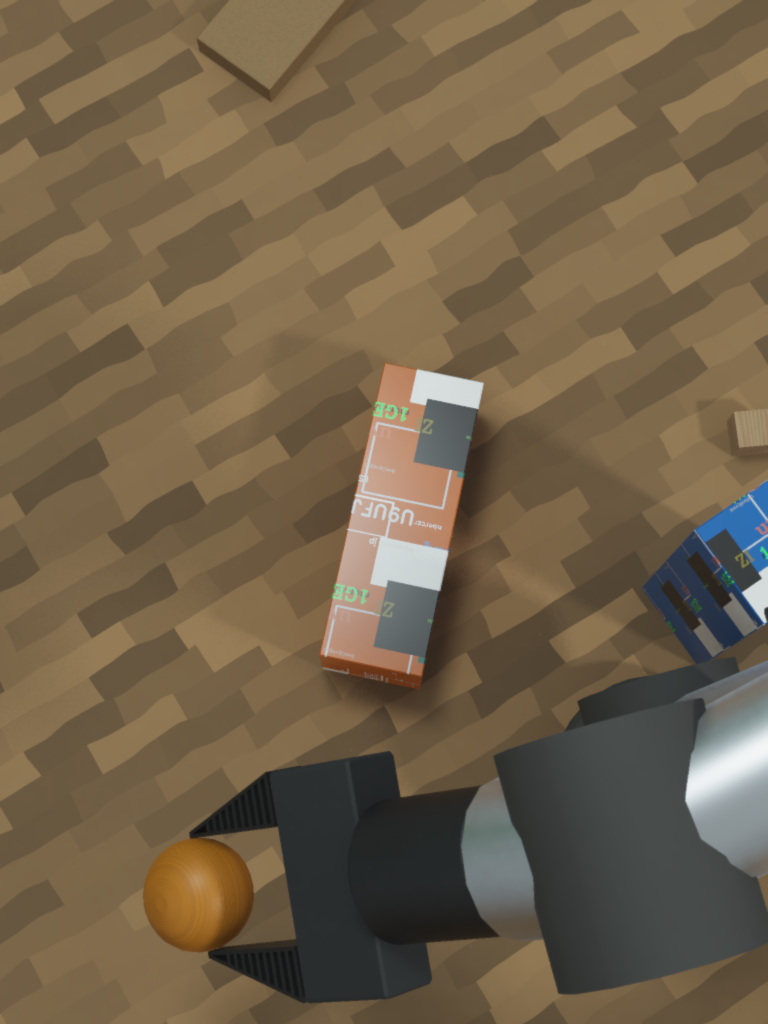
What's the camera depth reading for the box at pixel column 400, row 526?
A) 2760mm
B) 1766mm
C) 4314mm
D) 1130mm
D
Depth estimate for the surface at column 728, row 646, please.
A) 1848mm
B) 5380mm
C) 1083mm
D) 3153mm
C
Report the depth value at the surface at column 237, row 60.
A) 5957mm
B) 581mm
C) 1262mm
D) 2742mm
C
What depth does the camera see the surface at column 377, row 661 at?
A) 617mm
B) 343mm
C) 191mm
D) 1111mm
D
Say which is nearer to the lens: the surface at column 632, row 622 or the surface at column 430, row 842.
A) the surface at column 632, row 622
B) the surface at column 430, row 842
B
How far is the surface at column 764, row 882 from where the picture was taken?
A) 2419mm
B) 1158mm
B
